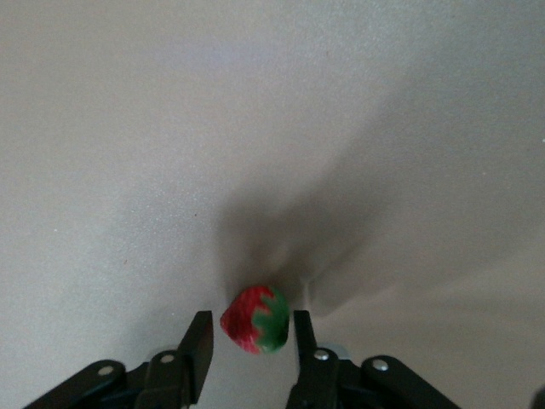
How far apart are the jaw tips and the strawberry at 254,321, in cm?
1.6 cm
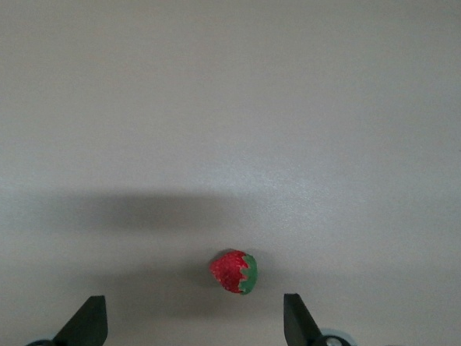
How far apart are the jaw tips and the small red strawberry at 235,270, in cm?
6.8 cm
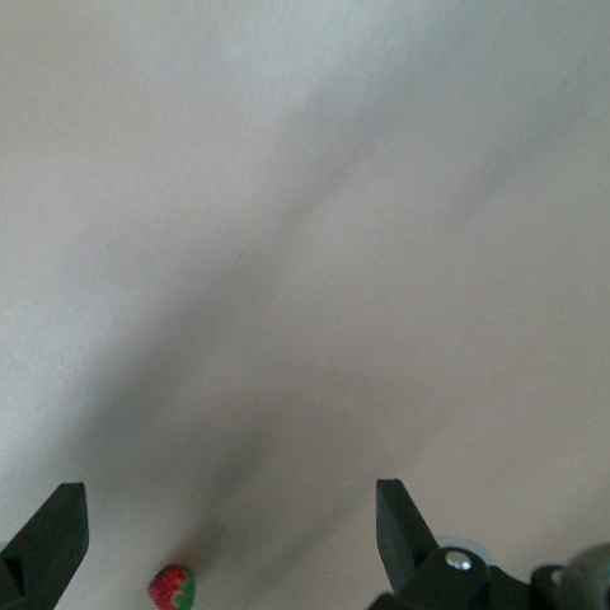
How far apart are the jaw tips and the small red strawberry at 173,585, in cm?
23.4 cm
